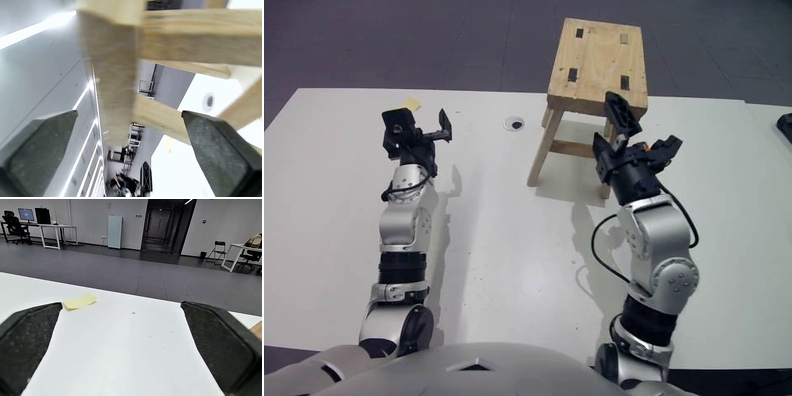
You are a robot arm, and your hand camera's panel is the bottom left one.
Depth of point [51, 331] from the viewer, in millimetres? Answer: It's 81 mm away.
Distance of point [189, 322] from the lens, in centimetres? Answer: Looks like 8.4 cm.
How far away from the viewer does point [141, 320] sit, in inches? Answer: 13.2 in, roughly.
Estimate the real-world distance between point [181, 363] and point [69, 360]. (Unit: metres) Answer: The distance is about 0.206 m.
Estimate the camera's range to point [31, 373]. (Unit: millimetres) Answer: Somewhere near 63 mm.
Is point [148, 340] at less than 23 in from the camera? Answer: Yes.
